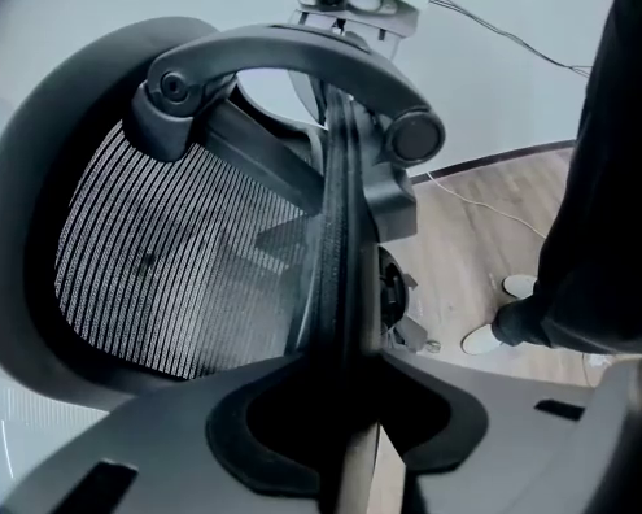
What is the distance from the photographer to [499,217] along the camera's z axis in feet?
2.77

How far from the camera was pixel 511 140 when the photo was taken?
2.746 ft

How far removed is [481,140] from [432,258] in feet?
2.85

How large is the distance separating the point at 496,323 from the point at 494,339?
77 millimetres

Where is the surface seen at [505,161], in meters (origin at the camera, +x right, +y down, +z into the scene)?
(1.238, -0.679, 0.924)

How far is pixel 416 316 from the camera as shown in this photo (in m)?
0.91

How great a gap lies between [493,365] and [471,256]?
567 millimetres

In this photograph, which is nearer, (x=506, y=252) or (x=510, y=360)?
(x=510, y=360)

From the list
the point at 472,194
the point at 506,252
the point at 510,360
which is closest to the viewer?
the point at 510,360

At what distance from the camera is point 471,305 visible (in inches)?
30.76

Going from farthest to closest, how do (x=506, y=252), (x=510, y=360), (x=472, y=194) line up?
(x=472, y=194), (x=506, y=252), (x=510, y=360)

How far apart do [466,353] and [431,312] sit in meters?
0.27

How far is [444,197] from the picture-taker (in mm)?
1075

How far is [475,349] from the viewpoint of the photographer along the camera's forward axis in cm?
68.4

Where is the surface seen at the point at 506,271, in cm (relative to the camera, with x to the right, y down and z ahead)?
(93.7, 7.1, 73.8)

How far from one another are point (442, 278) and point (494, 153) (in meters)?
0.98

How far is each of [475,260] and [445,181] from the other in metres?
0.60

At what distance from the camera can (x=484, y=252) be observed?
0.83 metres

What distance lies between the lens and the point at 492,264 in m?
0.79

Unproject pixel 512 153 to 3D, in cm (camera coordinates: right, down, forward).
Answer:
(129.0, -73.7, 88.1)

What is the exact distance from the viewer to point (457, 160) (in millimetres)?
1038

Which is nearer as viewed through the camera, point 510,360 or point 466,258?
point 510,360
